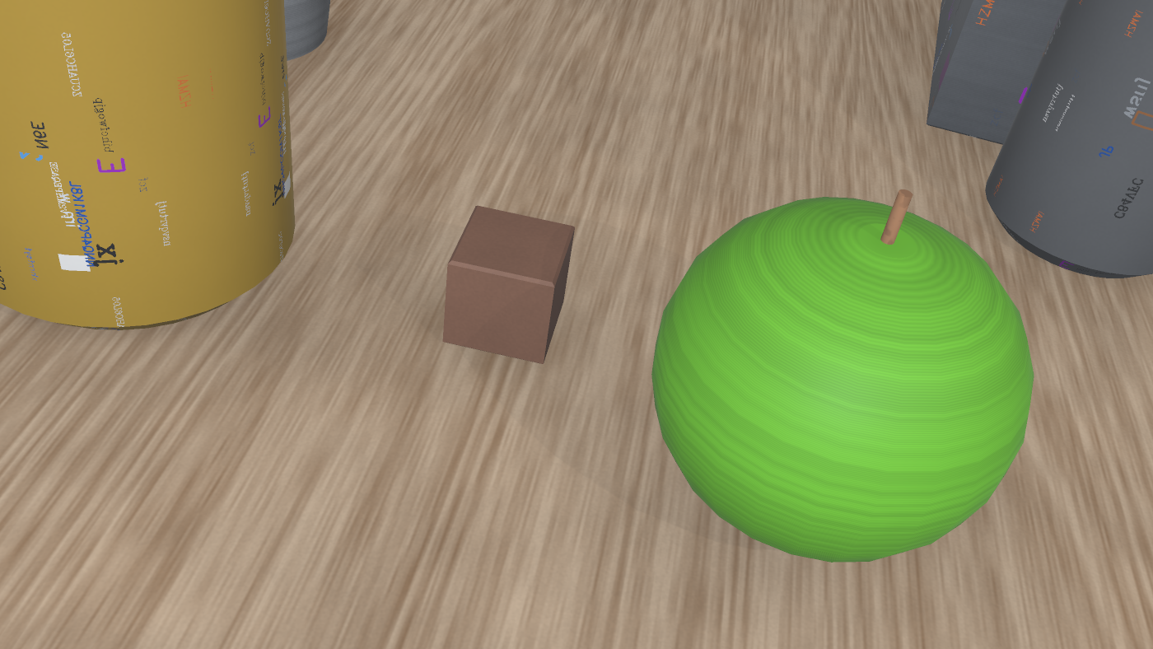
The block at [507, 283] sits 243 millimeters from the camera.
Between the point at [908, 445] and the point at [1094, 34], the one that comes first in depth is the point at [908, 445].
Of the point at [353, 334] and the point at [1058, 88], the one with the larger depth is the point at [1058, 88].
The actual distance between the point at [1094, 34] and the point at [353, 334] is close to 207 millimeters.
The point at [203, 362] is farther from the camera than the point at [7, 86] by 42 millimeters.
